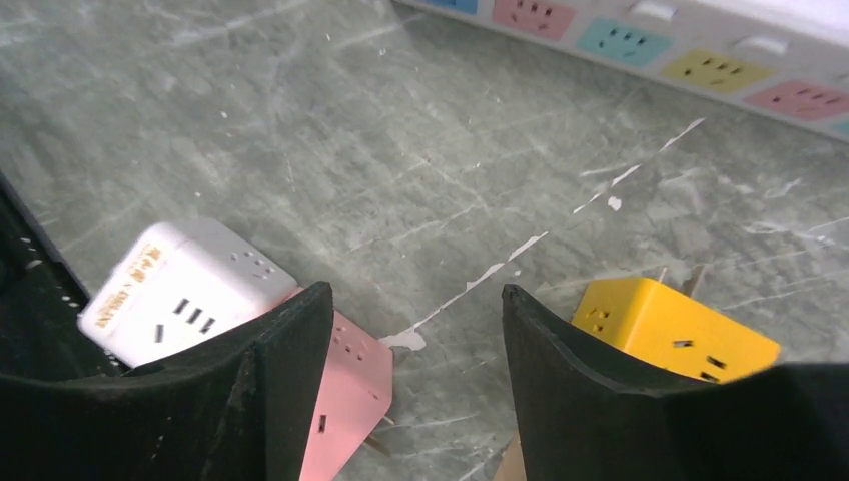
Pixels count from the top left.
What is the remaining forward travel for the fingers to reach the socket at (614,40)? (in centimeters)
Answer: 10.7 centimeters along the approach axis.
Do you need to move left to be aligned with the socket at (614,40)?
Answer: No.
